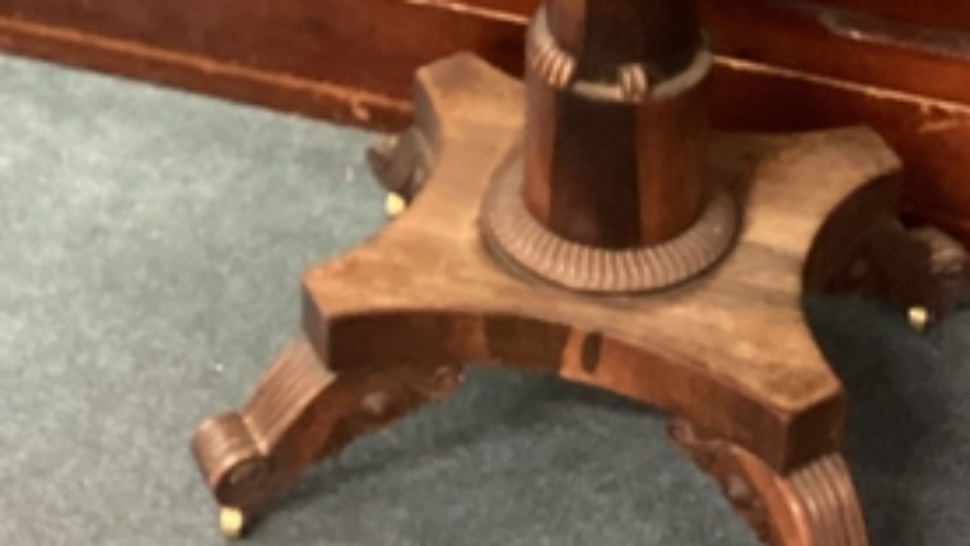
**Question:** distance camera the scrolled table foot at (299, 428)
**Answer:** About 206.2 cm

